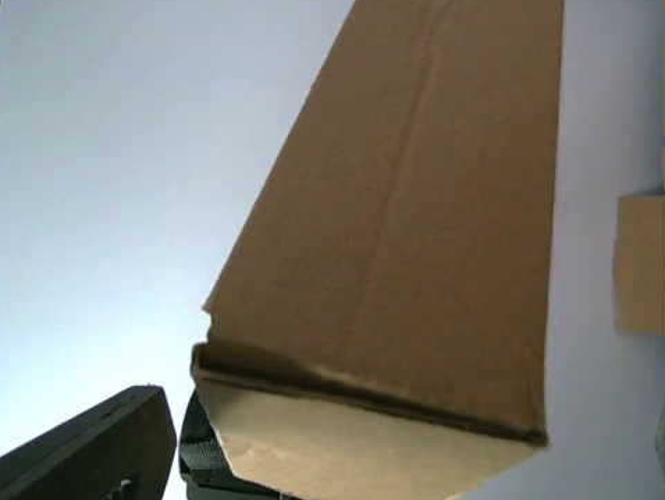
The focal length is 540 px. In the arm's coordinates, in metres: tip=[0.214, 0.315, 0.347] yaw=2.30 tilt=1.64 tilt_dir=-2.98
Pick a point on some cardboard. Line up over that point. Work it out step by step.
Cardboard: at (369, 369)
Where the gripper would land: right of the image
Offset right in the image ≈ 0.011 m, after correcting for the viewing angle (in raw pixels, the point is left of the landing spot)
Offset up in the image ≈ -0.025 m
Image right, in the arm's axes = (cos(yaw), sin(yaw)) = (cos(2.30), sin(2.30)) = (-0.666, 0.746)
Image up, in the arm's axes = (-sin(yaw), cos(yaw)) = (-0.746, -0.666)
Move = offset right × image right + offset up × image up = 0.011 × (-0.666, 0.746) + (-0.025) × (-0.746, -0.666) = (0.011, 0.025) m
Target = tip + move = (0.214, 0.315) + (0.011, 0.025) = (0.225, 0.340) m
Distance to move = √(0.011² + 0.025²) = 0.027 m
Already lined up (within 0.02 m)? 0.027 ≥ 0.02, so no
